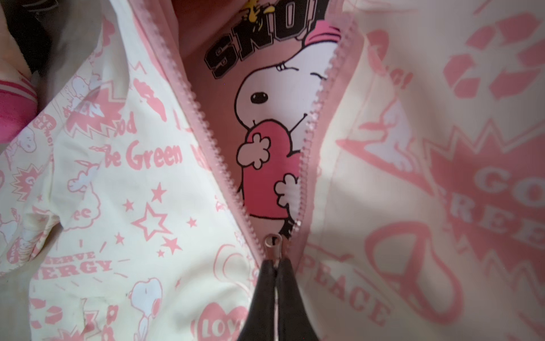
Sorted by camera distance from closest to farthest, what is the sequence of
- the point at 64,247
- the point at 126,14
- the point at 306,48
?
the point at 126,14 → the point at 306,48 → the point at 64,247

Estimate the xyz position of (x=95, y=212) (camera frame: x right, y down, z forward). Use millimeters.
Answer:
(-134, 31, 142)

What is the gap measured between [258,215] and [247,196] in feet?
0.043

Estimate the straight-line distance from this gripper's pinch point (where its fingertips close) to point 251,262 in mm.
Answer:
22

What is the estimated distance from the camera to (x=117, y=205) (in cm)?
13.8

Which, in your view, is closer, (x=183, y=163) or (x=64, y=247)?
(x=183, y=163)

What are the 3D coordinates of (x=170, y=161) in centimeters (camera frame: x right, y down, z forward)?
(-6.5, -0.4, 11.9)

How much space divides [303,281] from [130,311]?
14.9cm

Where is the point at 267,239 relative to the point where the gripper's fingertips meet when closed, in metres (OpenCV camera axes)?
(-0.004, -0.012, 0.016)

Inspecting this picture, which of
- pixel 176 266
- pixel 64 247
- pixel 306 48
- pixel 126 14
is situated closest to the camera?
pixel 126 14

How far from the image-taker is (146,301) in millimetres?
146

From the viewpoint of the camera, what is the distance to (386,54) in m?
0.090

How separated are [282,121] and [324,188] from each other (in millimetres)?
44

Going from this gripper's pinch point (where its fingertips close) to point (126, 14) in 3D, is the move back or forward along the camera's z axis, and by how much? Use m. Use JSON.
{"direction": "back", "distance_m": 0.023}

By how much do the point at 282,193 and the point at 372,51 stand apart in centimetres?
8.4

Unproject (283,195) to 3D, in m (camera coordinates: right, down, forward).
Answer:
(0.006, 0.016, 0.119)

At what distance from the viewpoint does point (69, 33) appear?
25.1cm

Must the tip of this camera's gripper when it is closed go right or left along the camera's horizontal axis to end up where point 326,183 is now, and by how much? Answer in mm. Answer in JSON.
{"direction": "right", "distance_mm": 28}

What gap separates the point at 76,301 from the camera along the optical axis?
165 millimetres

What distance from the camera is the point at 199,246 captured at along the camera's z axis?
12.4 centimetres

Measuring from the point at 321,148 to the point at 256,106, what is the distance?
0.049 metres

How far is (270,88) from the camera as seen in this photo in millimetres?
120

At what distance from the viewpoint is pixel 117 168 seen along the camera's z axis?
0.133 meters

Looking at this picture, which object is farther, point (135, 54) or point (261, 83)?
point (261, 83)

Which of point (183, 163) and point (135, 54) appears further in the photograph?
point (183, 163)

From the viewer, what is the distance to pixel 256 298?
70 mm

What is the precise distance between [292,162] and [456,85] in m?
0.083
